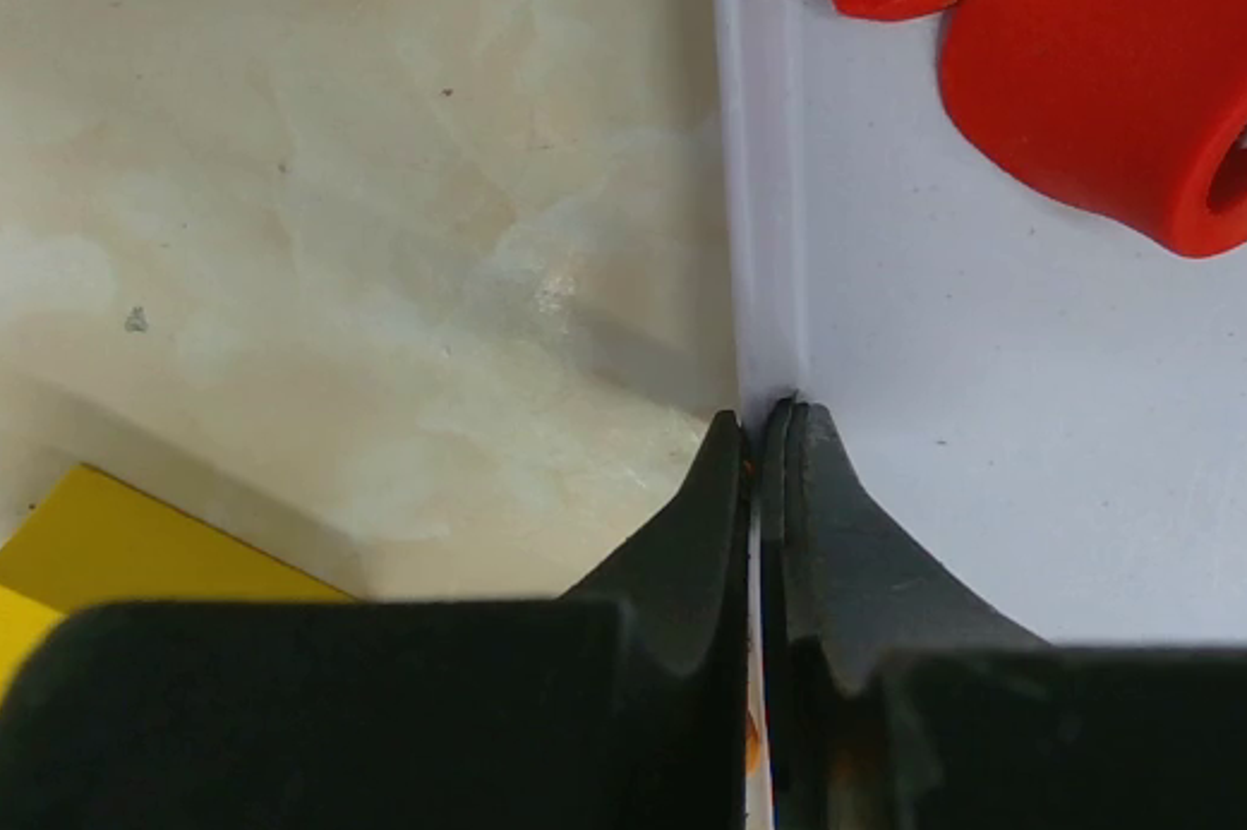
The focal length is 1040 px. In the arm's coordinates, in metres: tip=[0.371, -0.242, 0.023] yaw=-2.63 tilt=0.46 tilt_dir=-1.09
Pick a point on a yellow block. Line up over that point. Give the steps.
Yellow block: at (106, 548)
Going straight down, the gripper lands at: (776, 414)
Offset right in the image ≈ -0.095 m
Offset up in the image ≈ -0.013 m
Image right, in the arm's axes = (cos(yaw), sin(yaw)) = (cos(-2.63), sin(-2.63)) = (-0.872, -0.490)
Image up, in the arm's axes = (-sin(yaw), cos(yaw)) = (0.490, -0.872)
Move = offset right · image right + offset up · image up = -0.095 · (-0.872, -0.490) + (-0.013) · (0.490, -0.872) = (0.076, 0.058) m
Target = tip + move = (0.371, -0.242) + (0.076, 0.058) = (0.447, -0.184) m
Distance to move = √(0.076² + 0.058²) = 0.096 m
Lined up before moving (within 0.02 m)? 0.096 ≥ 0.02, so no
